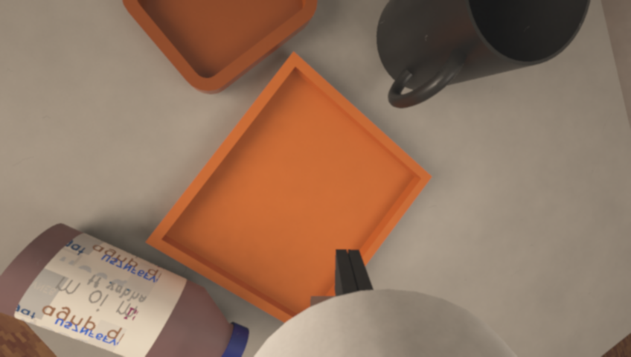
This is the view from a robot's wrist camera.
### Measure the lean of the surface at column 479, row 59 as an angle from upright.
0°

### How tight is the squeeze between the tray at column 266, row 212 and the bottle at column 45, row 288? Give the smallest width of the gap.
7 millimeters

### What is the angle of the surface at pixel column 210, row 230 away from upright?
90°

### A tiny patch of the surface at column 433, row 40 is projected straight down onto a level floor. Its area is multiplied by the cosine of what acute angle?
90°

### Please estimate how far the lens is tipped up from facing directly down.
16°

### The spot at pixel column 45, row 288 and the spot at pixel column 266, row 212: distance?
143 millimeters

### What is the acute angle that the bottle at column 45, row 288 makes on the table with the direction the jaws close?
33°

